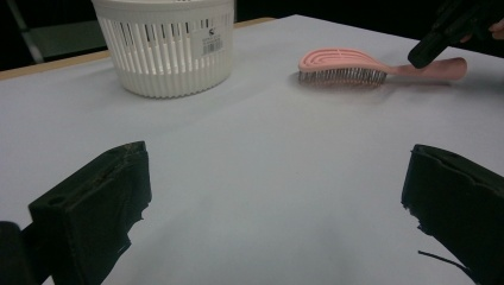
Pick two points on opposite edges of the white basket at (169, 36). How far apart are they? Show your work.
Physical span ≈ 13.7 cm
Edges: (108, 48), (231, 48)
Apparent span = 231 − 108 = 123 px
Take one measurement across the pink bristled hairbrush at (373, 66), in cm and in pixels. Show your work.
Physical span ≈ 23.3 cm
Edges: (298, 65), (466, 69)
Apparent span = √((466 − 298)² + (69 − 65)²) = 168 px
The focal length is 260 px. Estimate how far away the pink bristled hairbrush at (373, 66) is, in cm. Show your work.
Distance from the camera = focal length × physical span / apparent span = 260 × 23.3 / 168 = 36.1 cm
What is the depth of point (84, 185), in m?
0.062
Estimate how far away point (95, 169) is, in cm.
6.9
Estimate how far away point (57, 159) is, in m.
0.213
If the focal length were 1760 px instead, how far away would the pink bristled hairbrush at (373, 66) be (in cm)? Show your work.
Distance from the camera = focal length × physical span / apparent span = 1760 × 23.3 / 168 = 244.1 cm
